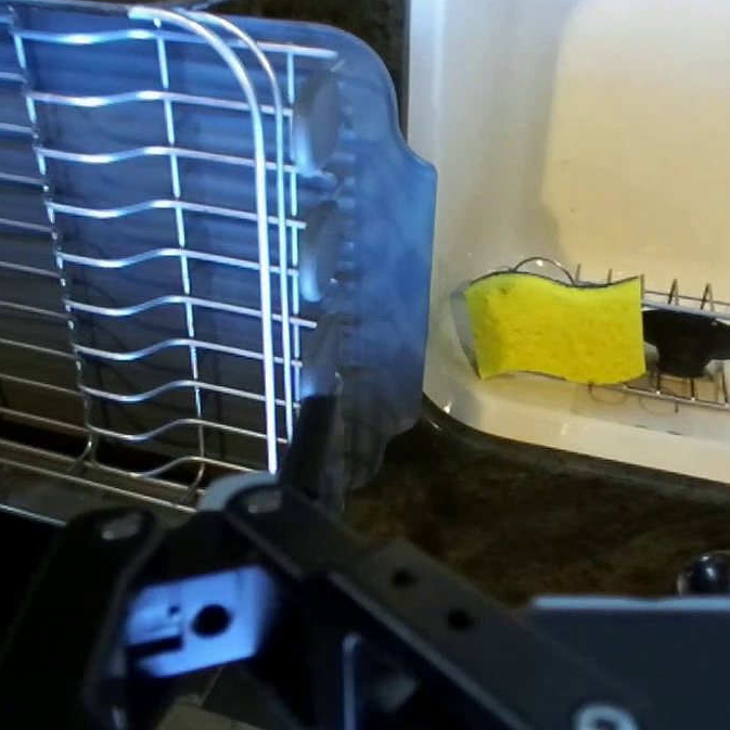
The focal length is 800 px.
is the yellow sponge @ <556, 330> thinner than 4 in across yes
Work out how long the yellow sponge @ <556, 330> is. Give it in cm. about 11.3 cm
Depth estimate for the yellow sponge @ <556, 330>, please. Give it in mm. about 534 mm
